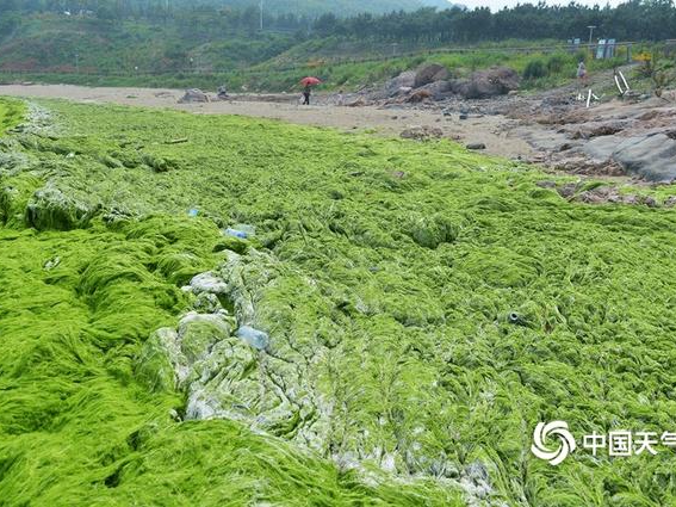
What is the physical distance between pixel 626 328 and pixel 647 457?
4.27 ft

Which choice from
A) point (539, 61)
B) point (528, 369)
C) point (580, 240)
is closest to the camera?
point (528, 369)

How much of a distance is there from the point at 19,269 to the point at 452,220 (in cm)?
414

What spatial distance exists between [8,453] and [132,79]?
53352 millimetres

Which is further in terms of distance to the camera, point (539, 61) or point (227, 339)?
point (539, 61)

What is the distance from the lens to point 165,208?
6.03 metres

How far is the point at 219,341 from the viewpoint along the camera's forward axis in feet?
10.8

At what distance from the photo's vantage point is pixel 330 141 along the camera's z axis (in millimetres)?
11074

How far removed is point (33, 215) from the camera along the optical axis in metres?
5.19

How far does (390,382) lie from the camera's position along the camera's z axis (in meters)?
3.07

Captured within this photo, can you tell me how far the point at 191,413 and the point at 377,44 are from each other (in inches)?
2174

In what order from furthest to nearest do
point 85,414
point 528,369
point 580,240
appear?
point 580,240, point 528,369, point 85,414

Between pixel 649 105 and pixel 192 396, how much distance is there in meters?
15.0

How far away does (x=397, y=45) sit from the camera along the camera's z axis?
50.2m

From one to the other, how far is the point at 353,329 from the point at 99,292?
1.86m

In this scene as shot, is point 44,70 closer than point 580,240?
No

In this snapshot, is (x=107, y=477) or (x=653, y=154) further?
(x=653, y=154)

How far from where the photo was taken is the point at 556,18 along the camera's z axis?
40968 millimetres

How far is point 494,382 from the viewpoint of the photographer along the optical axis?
3.13 m

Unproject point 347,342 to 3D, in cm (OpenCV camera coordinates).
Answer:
(6, 60, 353)

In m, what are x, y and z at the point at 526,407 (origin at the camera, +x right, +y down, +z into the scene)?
(1.05, 0.86, 2.92)

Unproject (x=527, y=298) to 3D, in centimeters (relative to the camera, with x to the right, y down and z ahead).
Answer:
(151, 36, 418)

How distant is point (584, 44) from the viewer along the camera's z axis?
30.2m
